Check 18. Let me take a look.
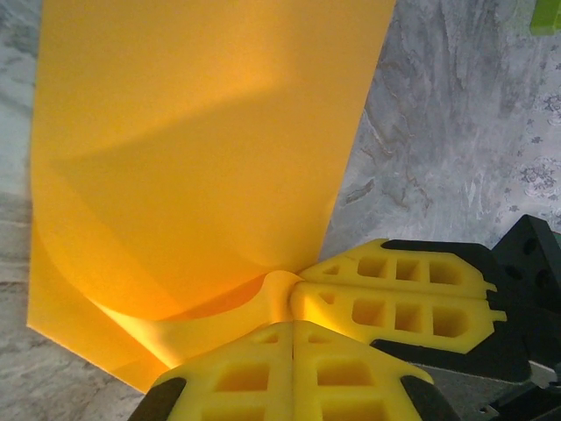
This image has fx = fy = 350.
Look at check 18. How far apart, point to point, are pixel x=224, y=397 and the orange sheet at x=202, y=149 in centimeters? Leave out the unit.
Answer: 5.4
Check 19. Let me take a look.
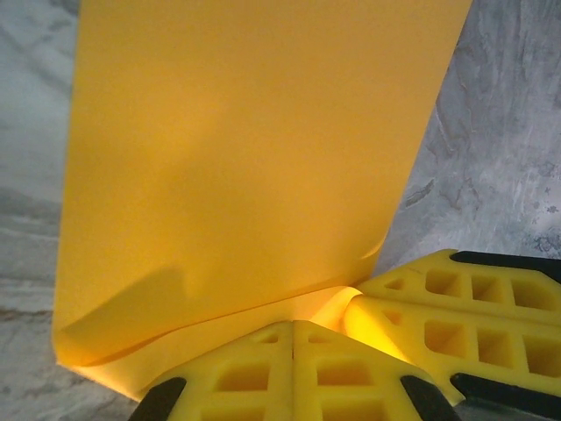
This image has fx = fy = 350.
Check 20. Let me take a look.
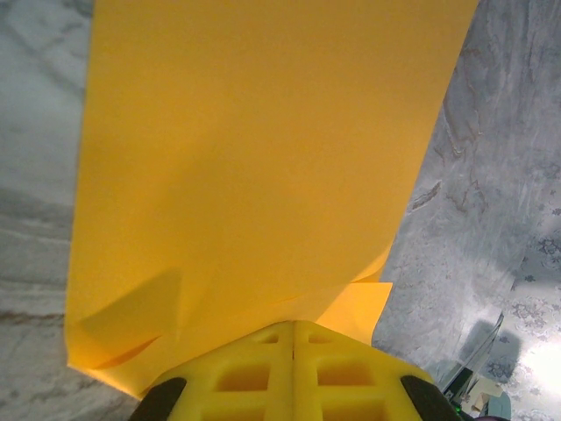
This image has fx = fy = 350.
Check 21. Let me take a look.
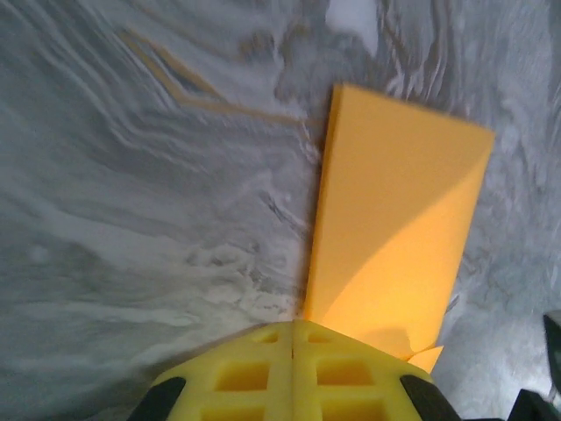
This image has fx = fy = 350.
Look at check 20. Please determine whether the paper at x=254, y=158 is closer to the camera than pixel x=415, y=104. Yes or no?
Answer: Yes
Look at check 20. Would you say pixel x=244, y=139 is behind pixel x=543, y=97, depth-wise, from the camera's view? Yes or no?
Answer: No
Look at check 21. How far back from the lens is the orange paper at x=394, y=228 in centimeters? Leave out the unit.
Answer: 11.3
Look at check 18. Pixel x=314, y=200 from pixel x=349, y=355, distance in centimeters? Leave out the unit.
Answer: 6.5
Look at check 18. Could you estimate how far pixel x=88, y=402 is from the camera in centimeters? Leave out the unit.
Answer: 7.9
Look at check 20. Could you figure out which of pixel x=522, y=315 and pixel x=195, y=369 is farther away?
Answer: pixel x=522, y=315
